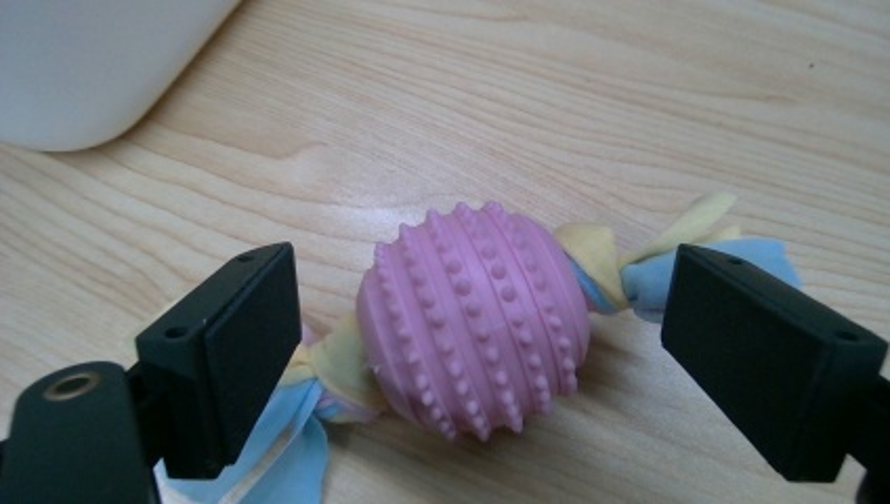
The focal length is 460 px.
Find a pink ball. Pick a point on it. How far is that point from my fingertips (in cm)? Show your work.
Where the fingertips would meet: pixel (480, 278), depth: about 11.2 cm
Pink ball: pixel (473, 320), depth: about 8.9 cm
Ahead = object depth - fingertip depth = 8.9 - 11.2 = -2.3 cm
Right of the fingertips: about -0.3 cm
Down from the fingertips: about 0.7 cm
Distance = sqrt(ahead^2 + right^2 + down^2) = sqrt((-2.3)^2 + (-0.3)^2 + 0.7^2) = 2.4 cm
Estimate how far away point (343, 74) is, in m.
0.186
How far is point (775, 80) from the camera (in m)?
0.186
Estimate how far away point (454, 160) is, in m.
0.169
